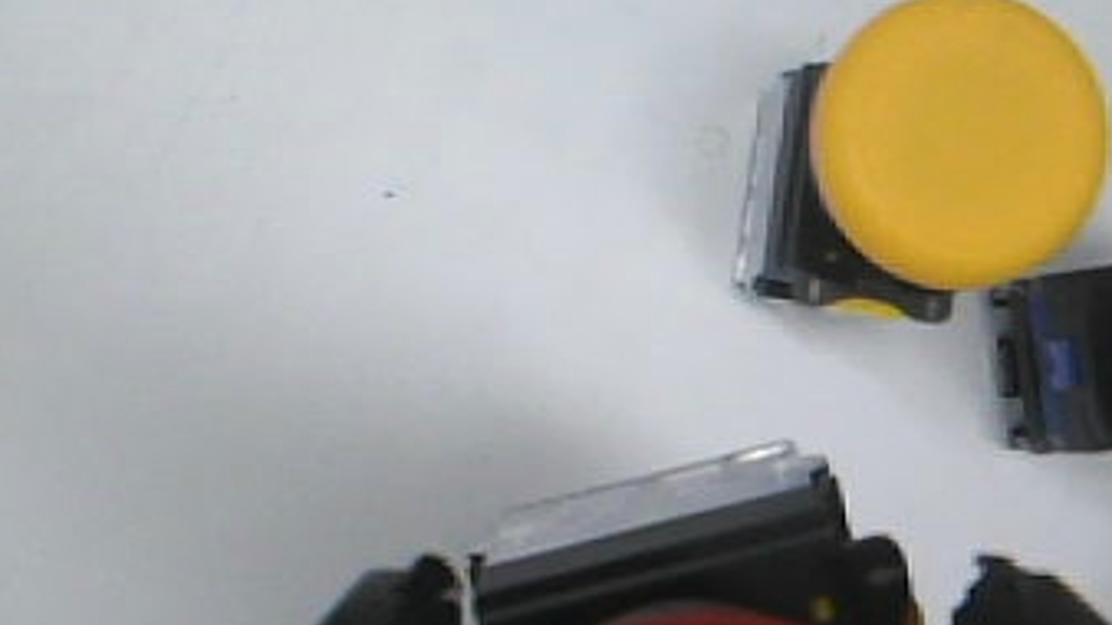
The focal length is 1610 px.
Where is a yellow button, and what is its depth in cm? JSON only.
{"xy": [962, 136], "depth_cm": 20.5}
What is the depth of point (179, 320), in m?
0.261
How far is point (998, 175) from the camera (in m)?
0.205
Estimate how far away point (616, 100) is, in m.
0.275
